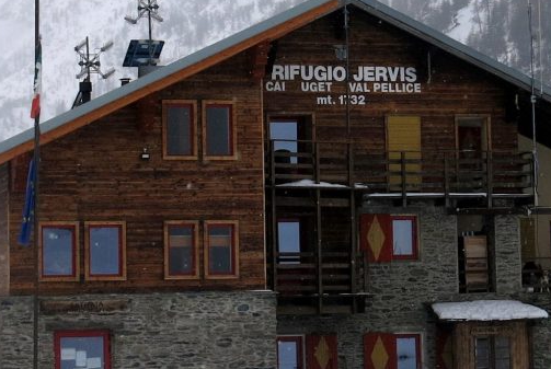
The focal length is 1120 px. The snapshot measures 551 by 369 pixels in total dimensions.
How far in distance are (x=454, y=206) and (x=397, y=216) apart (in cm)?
136

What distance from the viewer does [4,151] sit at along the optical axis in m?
21.6

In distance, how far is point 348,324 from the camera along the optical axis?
25.8 meters

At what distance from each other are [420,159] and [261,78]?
184 inches

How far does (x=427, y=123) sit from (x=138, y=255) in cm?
819

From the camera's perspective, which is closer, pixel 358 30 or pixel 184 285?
pixel 184 285

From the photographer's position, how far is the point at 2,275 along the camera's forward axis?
23.0 metres

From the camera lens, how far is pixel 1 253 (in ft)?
76.0

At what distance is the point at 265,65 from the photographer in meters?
25.0

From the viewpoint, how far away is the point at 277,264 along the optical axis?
2511 cm

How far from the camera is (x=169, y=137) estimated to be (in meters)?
23.6

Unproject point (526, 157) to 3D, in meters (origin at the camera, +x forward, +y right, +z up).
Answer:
(27.19, 6.08, 0.66)

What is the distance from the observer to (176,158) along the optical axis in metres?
23.5

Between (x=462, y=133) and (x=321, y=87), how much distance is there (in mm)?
3747

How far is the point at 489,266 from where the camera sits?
87.3ft

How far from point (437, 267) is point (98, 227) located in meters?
8.15

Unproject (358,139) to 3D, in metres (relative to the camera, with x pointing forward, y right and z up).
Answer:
(26.68, 1.97, 1.06)

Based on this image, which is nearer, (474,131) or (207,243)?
(207,243)

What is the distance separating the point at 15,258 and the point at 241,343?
4.84m

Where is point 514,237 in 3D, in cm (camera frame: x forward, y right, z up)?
(2655, 567, -125)
